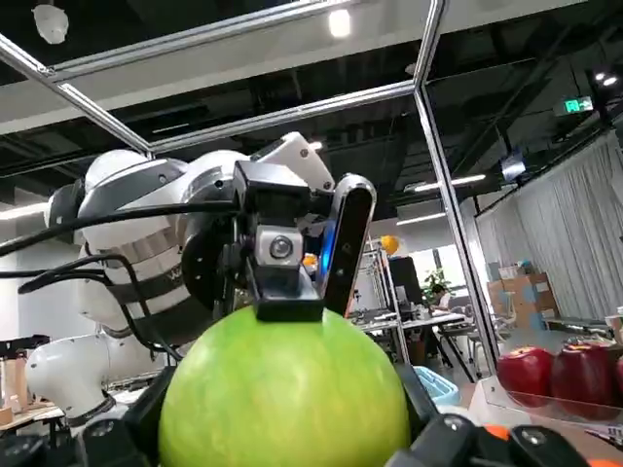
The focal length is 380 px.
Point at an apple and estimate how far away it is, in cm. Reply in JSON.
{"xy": [524, 370], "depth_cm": 50.5}
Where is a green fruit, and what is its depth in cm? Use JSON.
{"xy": [288, 394], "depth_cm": 9.8}
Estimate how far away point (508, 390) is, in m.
0.525
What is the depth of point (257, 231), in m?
0.133
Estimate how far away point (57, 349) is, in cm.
66.1
